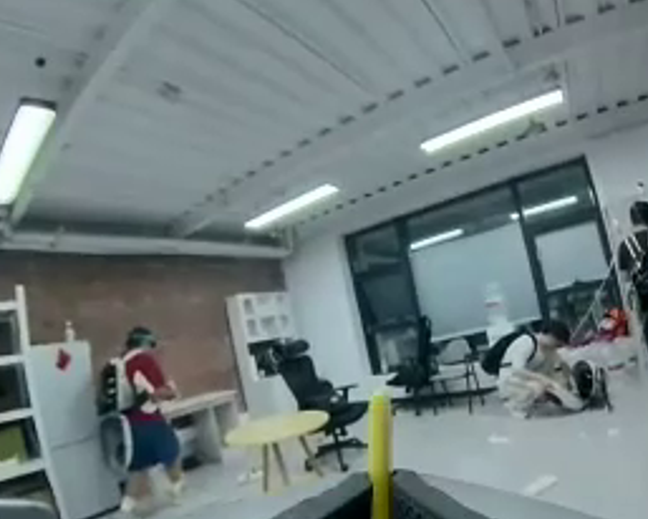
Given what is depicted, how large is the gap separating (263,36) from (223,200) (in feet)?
7.39

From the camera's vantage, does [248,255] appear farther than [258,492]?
Yes

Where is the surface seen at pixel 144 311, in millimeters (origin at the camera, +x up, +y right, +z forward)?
(-571, -2079, 4252)

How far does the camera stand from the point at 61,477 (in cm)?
257.8

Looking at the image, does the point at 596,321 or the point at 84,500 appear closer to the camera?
the point at 84,500

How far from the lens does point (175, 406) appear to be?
3627mm

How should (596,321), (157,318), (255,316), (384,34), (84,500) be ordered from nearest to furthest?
1. (384,34)
2. (84,500)
3. (596,321)
4. (157,318)
5. (255,316)

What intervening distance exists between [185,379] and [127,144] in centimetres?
272.9

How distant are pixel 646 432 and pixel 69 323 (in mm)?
4885

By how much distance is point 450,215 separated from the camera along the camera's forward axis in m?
4.77

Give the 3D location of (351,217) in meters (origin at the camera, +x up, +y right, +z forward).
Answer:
(0.594, 0.388, 5.378)

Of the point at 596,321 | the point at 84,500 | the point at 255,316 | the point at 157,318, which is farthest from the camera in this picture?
the point at 255,316

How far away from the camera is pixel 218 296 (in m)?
5.06

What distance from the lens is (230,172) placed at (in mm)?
3821

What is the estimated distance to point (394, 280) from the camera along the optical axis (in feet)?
16.74

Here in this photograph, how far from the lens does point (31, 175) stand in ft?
8.41

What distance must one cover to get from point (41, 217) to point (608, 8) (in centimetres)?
533.6

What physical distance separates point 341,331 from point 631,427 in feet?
12.11

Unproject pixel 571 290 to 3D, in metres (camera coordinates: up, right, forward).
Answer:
(-0.333, 2.835, 3.815)

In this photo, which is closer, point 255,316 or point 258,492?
point 258,492

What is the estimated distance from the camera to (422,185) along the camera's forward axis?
15.773 ft

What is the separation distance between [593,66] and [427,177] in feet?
7.99

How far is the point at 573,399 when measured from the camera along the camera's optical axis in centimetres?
270.3
